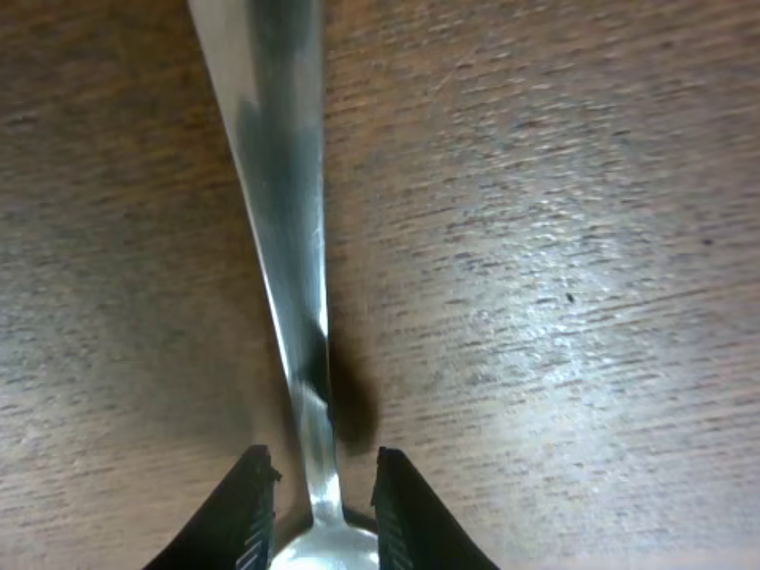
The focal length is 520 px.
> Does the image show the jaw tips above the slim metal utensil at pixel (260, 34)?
no
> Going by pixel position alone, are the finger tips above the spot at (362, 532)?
yes
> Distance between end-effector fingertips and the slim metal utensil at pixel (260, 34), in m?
0.073 metres
